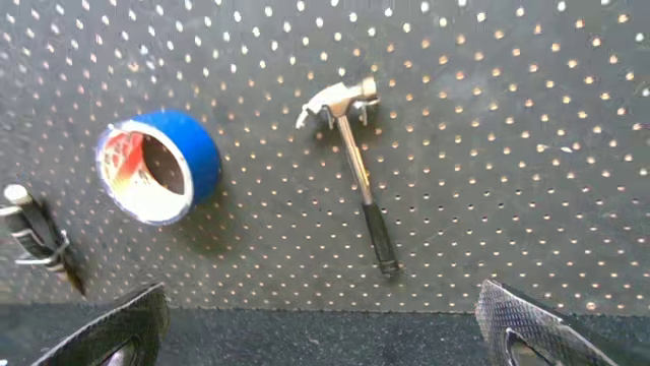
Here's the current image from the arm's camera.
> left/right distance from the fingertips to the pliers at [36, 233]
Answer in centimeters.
left 31.5 centimeters
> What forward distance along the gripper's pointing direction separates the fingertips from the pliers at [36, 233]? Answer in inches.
approximately 8.4 inches
